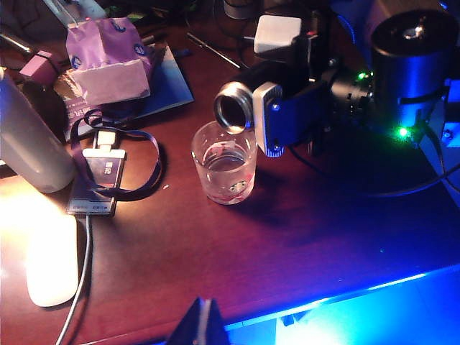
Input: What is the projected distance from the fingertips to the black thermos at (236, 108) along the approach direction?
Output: 25.6 cm.
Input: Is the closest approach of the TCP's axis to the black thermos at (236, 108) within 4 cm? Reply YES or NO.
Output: YES.
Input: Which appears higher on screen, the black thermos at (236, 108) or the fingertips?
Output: The black thermos at (236, 108).
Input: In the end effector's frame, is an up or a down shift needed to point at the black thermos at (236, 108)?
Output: Down.
